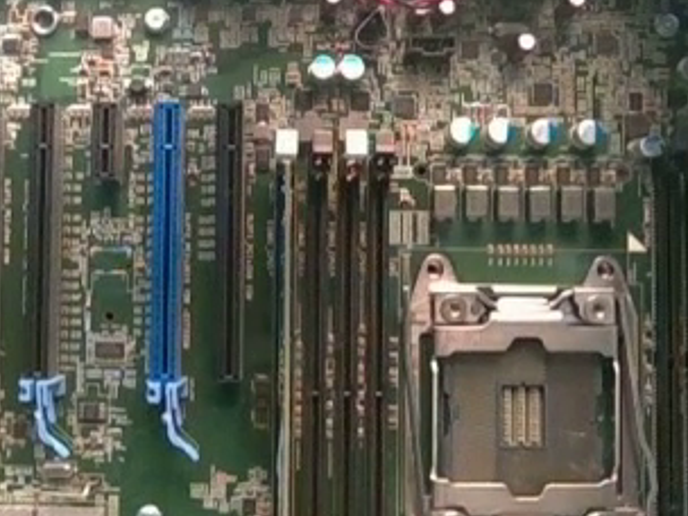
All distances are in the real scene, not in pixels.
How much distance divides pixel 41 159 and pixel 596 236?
0.607ft

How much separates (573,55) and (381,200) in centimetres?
8.2

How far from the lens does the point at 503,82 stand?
0.304 meters

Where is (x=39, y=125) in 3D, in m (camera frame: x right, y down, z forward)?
(-0.100, -0.043, 0.281)

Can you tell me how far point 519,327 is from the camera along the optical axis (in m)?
0.295

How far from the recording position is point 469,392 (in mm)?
299

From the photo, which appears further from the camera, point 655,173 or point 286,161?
point 655,173

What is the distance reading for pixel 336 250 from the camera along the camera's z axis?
0.297m

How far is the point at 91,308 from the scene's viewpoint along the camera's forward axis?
0.292 meters

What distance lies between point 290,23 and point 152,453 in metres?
0.151

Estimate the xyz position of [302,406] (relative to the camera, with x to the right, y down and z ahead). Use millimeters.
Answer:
(-14, 48, 295)

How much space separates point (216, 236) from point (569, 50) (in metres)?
0.134

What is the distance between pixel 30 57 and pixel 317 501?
17.6 centimetres

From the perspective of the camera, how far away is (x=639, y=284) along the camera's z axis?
0.307m

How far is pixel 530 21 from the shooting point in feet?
1.000

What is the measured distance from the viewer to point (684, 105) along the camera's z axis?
1.013ft

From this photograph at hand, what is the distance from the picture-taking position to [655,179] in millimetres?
306

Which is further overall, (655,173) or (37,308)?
(655,173)

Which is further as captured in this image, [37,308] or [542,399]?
[542,399]

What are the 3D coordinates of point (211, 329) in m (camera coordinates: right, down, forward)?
(-0.044, 0.024, 0.295)

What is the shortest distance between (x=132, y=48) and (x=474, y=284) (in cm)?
13.9
